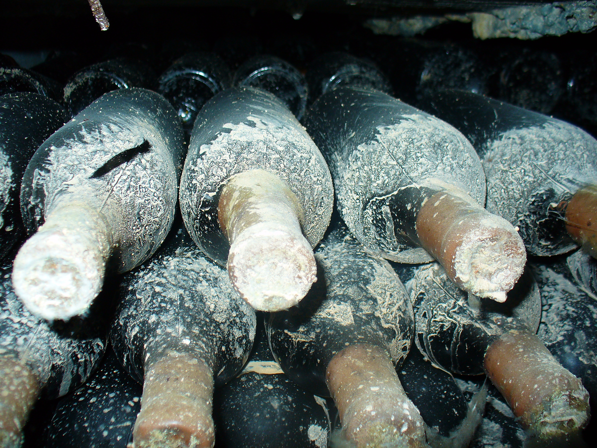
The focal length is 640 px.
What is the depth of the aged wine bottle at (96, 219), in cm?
37.7
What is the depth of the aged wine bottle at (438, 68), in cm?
83.7
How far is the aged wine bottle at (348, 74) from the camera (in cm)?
81.8
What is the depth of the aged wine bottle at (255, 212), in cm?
36.5
